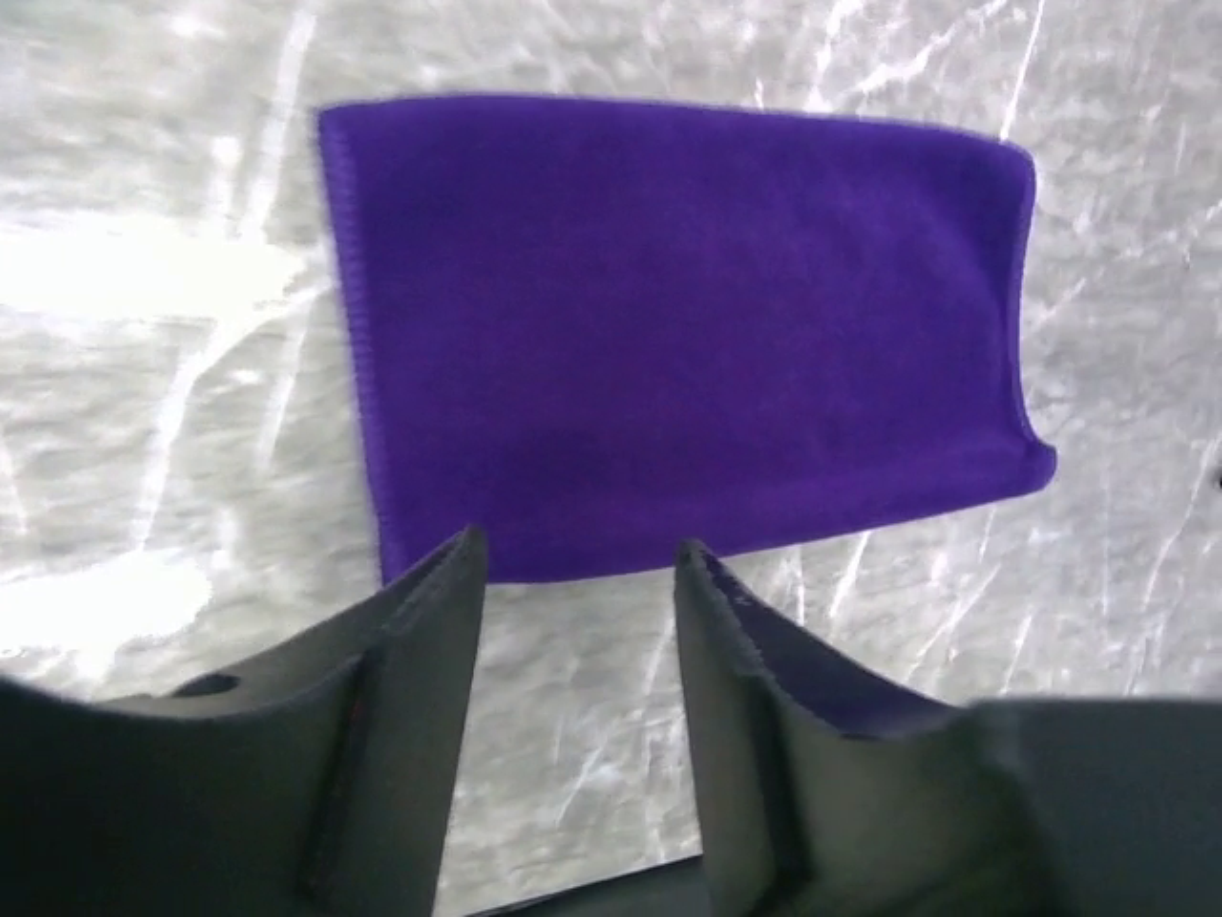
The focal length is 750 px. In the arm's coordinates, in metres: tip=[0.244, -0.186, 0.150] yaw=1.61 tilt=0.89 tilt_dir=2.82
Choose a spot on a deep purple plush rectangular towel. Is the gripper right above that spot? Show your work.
Deep purple plush rectangular towel: at (646, 325)
Where the gripper would land: (452, 489)
Gap right in the image ≈ 0.073 m
Gap up in the image ≈ 0.060 m
Image right, in the arm's axes = (cos(yaw), sin(yaw)) = (cos(1.61), sin(1.61)) = (-0.039, 0.999)
Image up, in the arm's axes = (-sin(yaw), cos(yaw)) = (-0.999, -0.039)
Move = gap right × image right + gap up × image up = 0.073 × (-0.039, 0.999) + 0.060 × (-0.999, -0.039) = (-0.063, 0.071) m
New position = tip + move = (0.244, -0.186) + (-0.063, 0.071) = (0.181, -0.115) m
Length of the move = √((-0.063)² + 0.071²) = 0.095 m
Lined up (within 0.02 m)? 0.095 ≥ 0.02, so no
